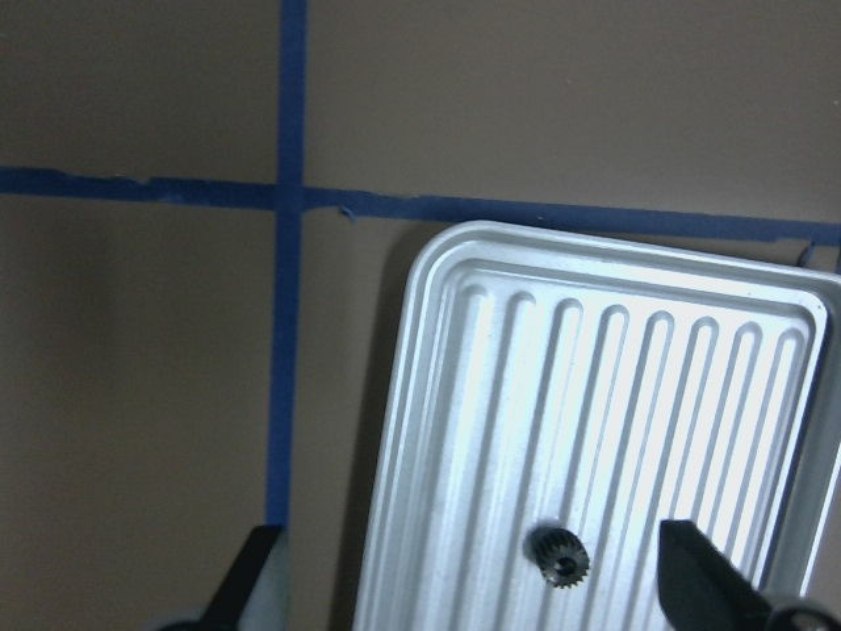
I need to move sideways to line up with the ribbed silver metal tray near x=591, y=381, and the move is 0.06 m to the right.
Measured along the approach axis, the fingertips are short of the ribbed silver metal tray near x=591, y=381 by 0.10 m.
